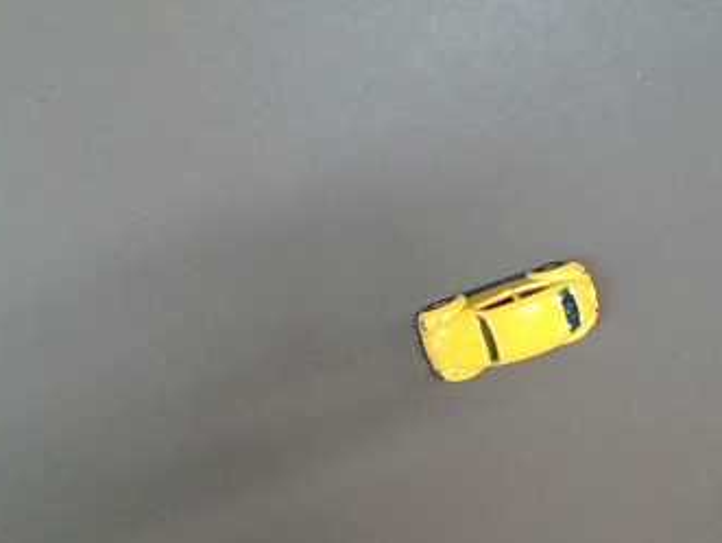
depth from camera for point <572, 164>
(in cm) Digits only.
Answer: 49.1
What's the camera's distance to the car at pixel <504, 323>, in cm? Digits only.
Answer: 47.8
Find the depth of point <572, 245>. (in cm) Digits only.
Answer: 50.0
